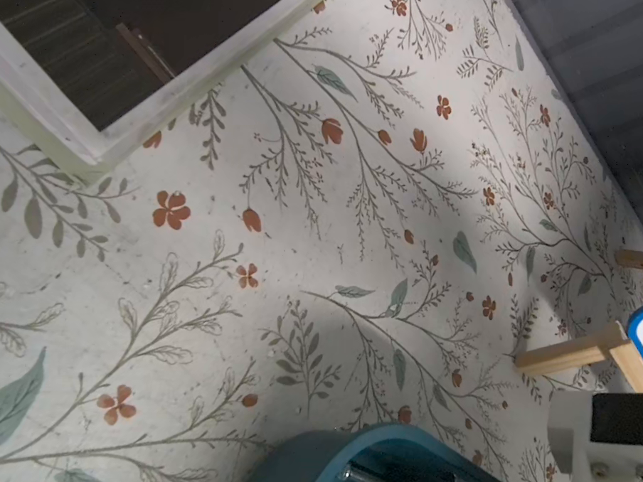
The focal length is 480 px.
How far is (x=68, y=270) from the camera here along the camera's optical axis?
7.68 inches

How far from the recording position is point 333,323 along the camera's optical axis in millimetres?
261

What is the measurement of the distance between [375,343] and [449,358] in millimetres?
67

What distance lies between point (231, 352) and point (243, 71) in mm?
131

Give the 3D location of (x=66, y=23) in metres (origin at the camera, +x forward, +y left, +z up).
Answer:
(0.167, 0.082, 0.066)

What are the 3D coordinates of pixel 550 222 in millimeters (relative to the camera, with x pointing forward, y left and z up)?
(406, -203, 15)

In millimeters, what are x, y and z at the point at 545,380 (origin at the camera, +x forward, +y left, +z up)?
(370, -183, -107)

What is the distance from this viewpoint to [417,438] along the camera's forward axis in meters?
0.198

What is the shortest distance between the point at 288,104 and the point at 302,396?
5.69 inches

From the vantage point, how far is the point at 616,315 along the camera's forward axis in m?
0.458

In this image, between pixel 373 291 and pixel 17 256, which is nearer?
pixel 17 256

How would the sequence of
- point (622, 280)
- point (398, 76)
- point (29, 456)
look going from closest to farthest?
point (29, 456), point (398, 76), point (622, 280)

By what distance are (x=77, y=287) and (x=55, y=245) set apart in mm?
17

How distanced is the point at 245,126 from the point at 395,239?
111 mm

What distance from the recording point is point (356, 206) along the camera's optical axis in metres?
0.282

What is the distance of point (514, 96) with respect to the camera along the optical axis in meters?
0.399

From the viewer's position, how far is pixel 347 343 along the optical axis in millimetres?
265

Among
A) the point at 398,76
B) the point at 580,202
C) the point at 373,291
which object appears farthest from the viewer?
the point at 580,202

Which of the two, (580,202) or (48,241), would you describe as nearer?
(48,241)

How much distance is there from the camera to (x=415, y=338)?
0.968 ft

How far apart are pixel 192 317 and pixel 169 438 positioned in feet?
0.158

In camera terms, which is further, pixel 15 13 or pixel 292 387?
pixel 292 387

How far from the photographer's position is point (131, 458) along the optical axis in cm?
19.8
